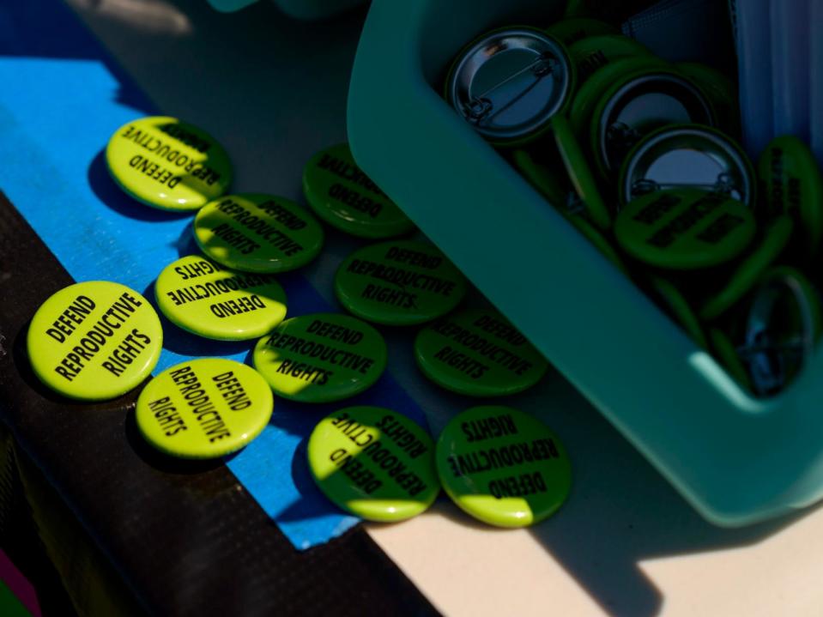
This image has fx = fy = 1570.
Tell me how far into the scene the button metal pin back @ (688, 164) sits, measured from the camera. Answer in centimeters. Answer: 44.8
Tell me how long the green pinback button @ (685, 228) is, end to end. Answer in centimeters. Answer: 3.8
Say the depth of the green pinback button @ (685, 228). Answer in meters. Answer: 0.421
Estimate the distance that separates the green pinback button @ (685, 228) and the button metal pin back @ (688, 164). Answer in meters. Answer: 0.033
